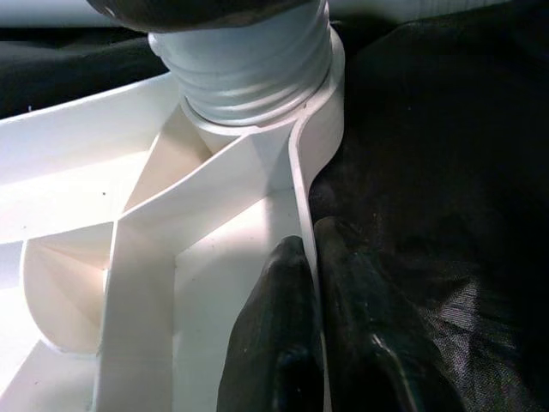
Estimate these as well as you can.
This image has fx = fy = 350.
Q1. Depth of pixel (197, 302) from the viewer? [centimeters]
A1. 13.3 cm

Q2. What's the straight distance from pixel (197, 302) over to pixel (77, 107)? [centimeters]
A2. 10.4 cm

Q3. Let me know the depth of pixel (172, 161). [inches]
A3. 6.0 in

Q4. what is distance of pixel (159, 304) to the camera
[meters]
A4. 0.129 m

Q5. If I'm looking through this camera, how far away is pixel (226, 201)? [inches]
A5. 5.4 in

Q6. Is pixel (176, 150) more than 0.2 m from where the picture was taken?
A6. No

